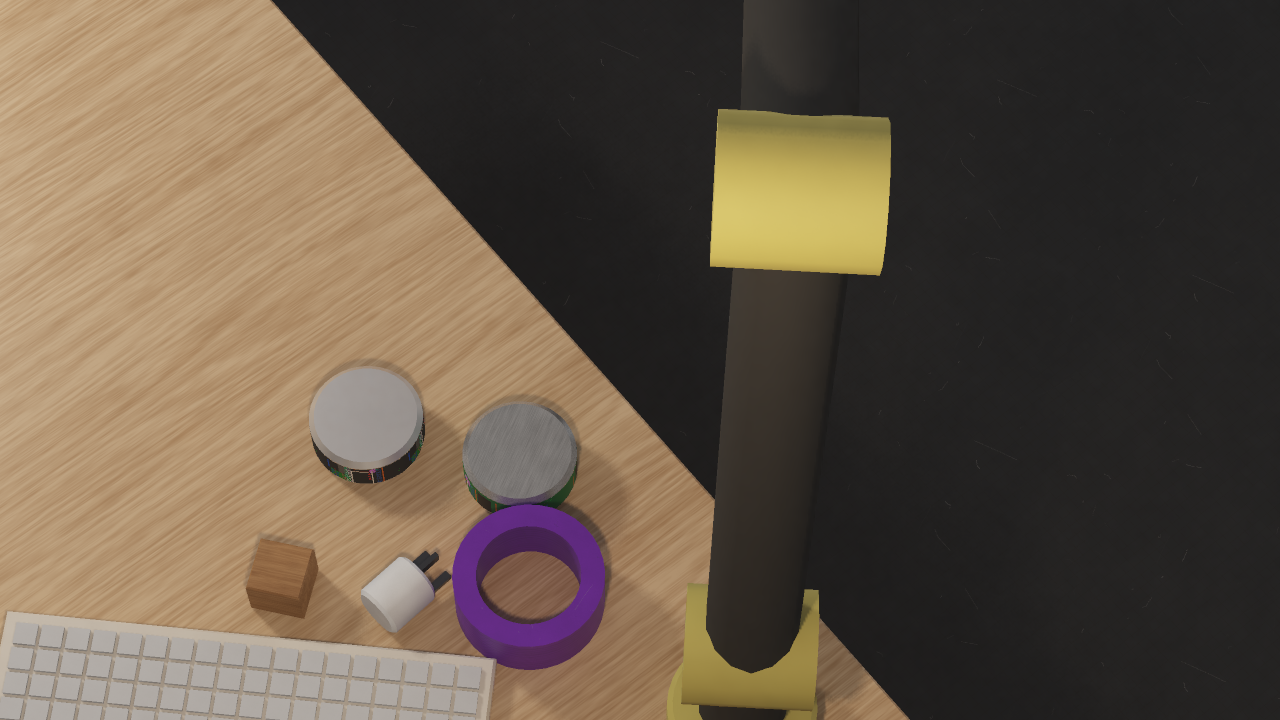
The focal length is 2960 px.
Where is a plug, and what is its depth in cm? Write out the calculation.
Location: (402, 591)
Edges: (372, 616), (438, 558)
Apparent size = sqrt((438 - 372)^2 + (616 - 558)^2) = 88 px
True size: about 6.5 cm
Depth = focal length * true size / apparent size = 2960 * 6.5 / 88 = 218.6 cm
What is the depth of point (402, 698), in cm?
212.2
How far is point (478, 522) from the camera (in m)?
2.149
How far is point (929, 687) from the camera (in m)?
2.970
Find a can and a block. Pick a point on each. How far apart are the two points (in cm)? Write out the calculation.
Can: at (519, 457), depth: about 218.7 cm
Block: at (282, 578), depth: about 213.7 cm
Offset across the image: about 18.9 cm
Depth offset = 218.7 - 213.7 = 5.0 cm
Straight-line distance = sqrt(offset across the image^2 + depth offset^2) = sqrt(18.9^2 + 5.0^2) = 19.6 cm
